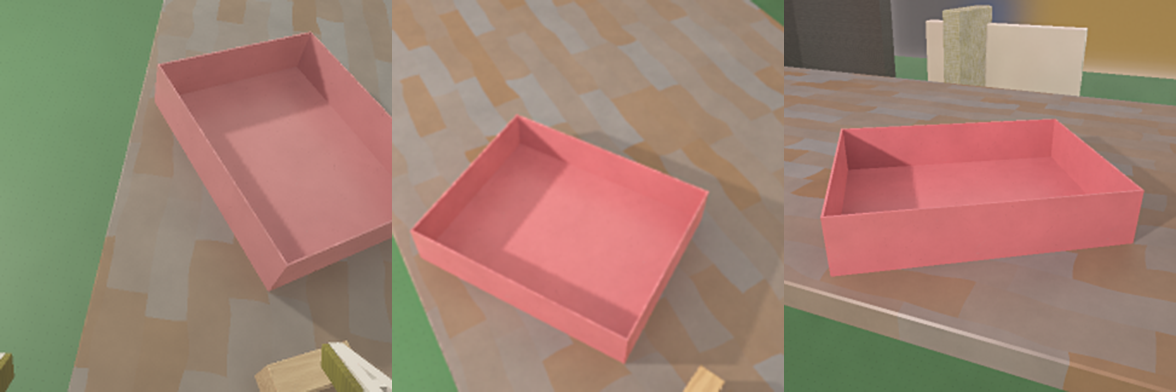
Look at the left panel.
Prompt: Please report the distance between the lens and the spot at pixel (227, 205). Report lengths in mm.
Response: 473 millimeters

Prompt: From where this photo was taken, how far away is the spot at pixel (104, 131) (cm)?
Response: 142.8 centimeters

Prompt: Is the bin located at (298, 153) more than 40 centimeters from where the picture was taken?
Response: yep

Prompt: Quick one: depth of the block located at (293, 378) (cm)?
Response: 35.6 centimeters

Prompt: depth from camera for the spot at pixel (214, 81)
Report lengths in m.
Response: 0.606 meters

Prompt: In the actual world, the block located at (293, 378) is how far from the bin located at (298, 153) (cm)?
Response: 29.8 centimeters

